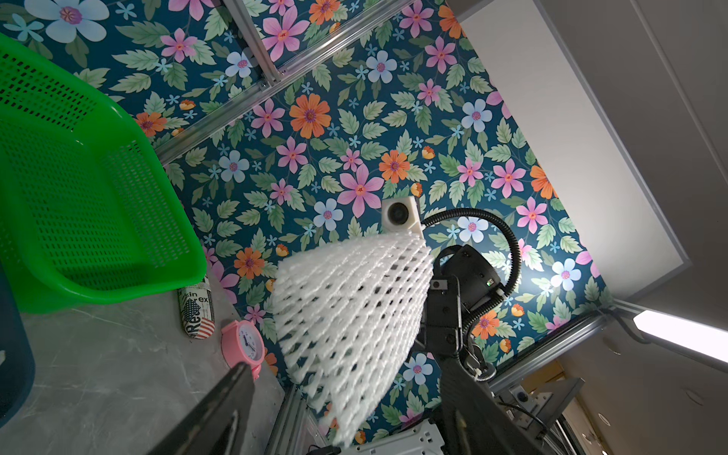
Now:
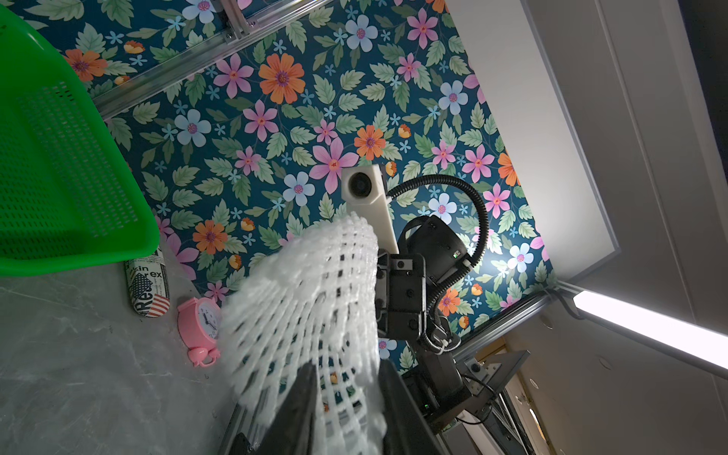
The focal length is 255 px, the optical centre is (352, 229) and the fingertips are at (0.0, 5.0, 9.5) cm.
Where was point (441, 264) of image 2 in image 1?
[474, 292]
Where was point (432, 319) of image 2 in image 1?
[466, 346]
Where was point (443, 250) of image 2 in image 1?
[477, 278]
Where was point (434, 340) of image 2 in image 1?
[467, 367]
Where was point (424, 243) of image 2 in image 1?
[457, 270]
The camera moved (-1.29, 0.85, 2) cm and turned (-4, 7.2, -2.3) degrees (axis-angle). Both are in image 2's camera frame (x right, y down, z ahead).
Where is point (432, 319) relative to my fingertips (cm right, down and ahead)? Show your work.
In image 1: (466, 346)
Lens distortion: small
Corrected for the turn = (466, 346) rotated by (4, -7.2, 2.3) degrees = (423, 324)
Shift in x = 423 - 432 = -9 px, too small to triangulate
Depth ≈ 30.2 cm
Right of the camera ≈ 9.6 cm
Down from the camera ≈ 10.1 cm
Offset = (right, down, depth) - fingertips = (9.6, 10.1, 30.2) - (0.0, 5.0, 9.5) = (9.6, 5.1, 20.7) cm
Is that point where the fingertips would close? no
